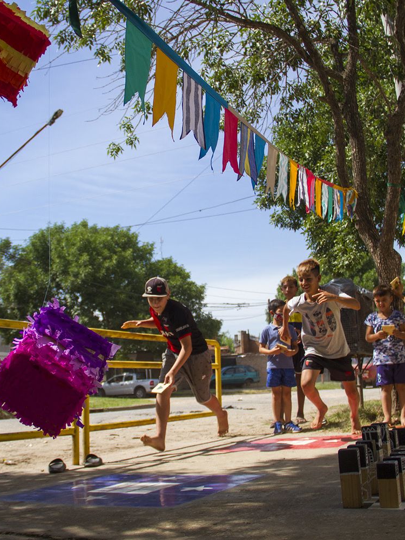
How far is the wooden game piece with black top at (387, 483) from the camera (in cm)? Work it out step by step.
Edge pixels: (386, 459), (390, 508)
Real size ≈ 20.5 cm
Size in the image = sqrt((390 - 386)^2 + (508 - 459)^2) = 49 px
Focal length ≈ 610 px
Depth = focal length * real size / size in the image = 610 * 20.5 / 49 = 255.2 cm
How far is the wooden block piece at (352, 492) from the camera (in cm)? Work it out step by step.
Edge pixels: (350, 472), (353, 508)
Real size ≈ 15.0 cm
Size in the image = sqrt((353 - 350)^2 + (508 - 472)^2) = 36 px
Depth = focal length * real size / size in the image = 610 * 15.0 / 36 = 254.2 cm
